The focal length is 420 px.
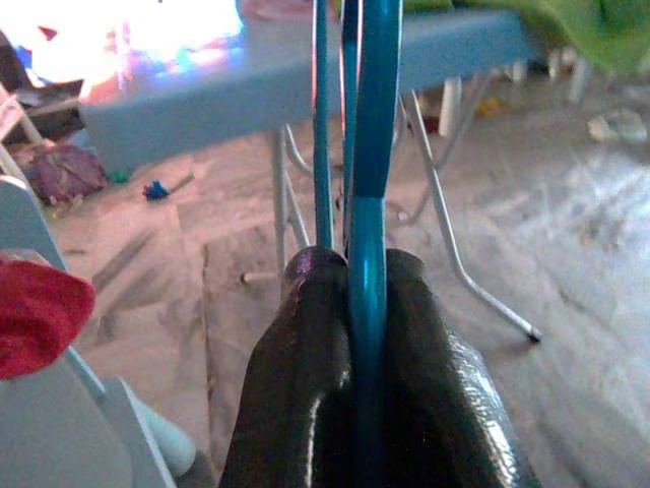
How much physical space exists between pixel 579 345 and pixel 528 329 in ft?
0.377

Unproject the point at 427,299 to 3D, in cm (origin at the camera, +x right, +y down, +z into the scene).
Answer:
(1.7, 1.0, 7.0)

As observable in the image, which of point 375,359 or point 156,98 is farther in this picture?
point 156,98

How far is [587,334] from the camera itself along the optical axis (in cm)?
91.2

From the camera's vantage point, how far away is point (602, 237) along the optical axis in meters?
1.148

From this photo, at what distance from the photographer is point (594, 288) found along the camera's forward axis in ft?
3.314

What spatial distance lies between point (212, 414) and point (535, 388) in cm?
67.5

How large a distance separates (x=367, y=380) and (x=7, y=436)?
0.368m

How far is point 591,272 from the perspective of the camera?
1.053m

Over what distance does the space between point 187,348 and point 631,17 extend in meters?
1.024

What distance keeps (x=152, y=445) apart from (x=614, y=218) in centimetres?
130.4

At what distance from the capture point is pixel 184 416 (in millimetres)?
887

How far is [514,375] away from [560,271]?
1.171 feet

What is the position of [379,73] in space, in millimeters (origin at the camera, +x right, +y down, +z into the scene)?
(8, -26, 65)

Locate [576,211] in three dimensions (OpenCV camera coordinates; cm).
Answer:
(75.3, -9.0, 125.0)

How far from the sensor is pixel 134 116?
0.255 m

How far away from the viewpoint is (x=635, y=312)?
94.4 centimetres

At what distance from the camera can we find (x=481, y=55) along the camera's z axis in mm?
338

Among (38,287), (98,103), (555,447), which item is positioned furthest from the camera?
(555,447)

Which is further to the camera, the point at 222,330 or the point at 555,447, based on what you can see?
the point at 222,330

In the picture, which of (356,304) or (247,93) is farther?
(247,93)

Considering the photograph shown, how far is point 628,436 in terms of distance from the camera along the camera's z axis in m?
0.749

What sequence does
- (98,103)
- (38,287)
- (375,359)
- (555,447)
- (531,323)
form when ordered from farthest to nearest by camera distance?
(531,323) > (555,447) > (38,287) > (98,103) > (375,359)
